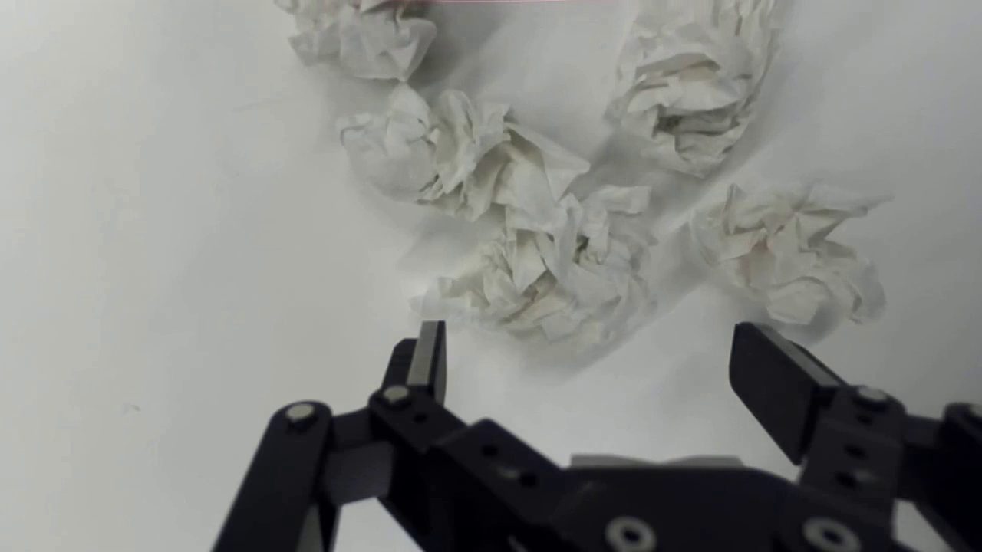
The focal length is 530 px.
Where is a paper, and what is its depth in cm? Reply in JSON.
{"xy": [700, 47], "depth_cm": 13.8}
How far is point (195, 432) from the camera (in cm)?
21.9
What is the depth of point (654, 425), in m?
0.233
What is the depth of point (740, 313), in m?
0.213
